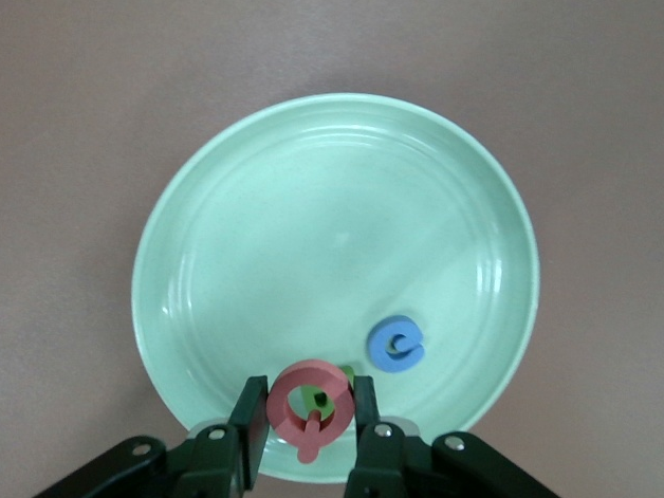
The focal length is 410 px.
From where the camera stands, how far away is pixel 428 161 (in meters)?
0.203

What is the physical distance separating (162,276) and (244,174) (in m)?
0.062

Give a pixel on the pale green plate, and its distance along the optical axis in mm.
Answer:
(313,205), 207 mm

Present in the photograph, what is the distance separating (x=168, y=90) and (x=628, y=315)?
0.953 ft

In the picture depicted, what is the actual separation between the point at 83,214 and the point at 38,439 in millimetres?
127

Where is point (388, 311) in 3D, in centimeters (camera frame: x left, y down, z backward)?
(-3.1, 3.4, -22.5)

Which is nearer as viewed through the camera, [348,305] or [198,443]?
[198,443]

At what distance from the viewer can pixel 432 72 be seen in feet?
0.665

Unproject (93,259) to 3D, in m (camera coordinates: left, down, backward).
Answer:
(0.118, 0.005, -0.202)

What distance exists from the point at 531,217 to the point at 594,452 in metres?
0.173

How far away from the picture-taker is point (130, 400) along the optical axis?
221 millimetres

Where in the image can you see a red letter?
(311, 405)

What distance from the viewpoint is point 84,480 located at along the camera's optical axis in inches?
3.81

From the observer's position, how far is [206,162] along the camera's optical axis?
179 mm

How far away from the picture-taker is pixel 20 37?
17.8 centimetres

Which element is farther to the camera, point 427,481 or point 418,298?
point 418,298

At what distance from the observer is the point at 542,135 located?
0.217 meters

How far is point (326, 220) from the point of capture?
0.687ft

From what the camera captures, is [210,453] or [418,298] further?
[418,298]
